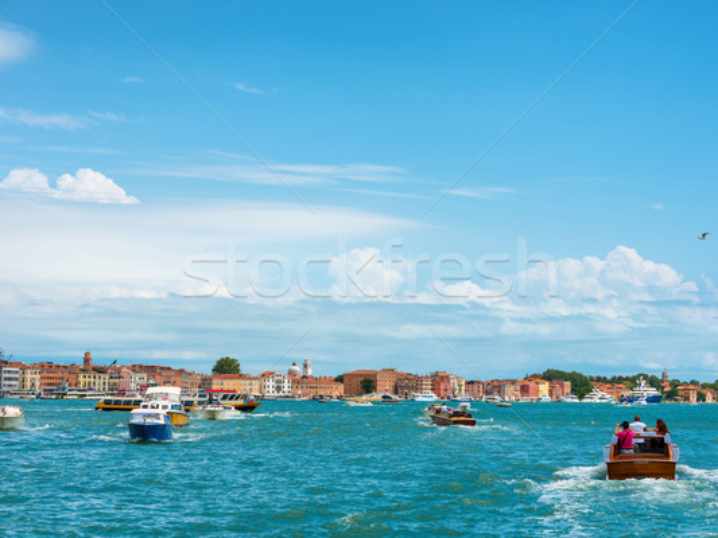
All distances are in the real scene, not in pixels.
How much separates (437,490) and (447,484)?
1.69 meters

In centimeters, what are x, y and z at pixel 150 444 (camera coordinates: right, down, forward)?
(-1414, 1191, 5478)

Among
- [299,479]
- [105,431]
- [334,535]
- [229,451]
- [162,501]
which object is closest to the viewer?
[334,535]

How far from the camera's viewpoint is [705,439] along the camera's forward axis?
72920 millimetres

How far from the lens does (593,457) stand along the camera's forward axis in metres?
47.7

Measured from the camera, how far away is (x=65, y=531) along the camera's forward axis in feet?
81.4

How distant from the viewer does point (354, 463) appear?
45.3 metres

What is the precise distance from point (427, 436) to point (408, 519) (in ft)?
136

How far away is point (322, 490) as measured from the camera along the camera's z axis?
33896 millimetres

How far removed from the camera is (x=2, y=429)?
68007mm

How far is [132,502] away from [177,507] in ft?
6.94

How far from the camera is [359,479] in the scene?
124 feet

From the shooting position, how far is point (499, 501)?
3134 cm

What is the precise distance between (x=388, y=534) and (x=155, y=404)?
44.9m

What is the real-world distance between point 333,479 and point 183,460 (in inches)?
448

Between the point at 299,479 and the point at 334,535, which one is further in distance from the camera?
the point at 299,479

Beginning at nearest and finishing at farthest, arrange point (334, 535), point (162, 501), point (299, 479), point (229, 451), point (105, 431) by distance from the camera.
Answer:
point (334, 535)
point (162, 501)
point (299, 479)
point (229, 451)
point (105, 431)

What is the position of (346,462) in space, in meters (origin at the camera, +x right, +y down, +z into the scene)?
(-0.69, 11.03, 45.98)

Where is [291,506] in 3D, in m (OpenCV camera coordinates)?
(-2.50, 8.84, 29.99)

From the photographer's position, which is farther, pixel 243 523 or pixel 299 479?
pixel 299 479

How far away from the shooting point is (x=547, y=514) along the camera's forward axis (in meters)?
28.2

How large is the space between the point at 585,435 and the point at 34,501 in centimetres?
5724
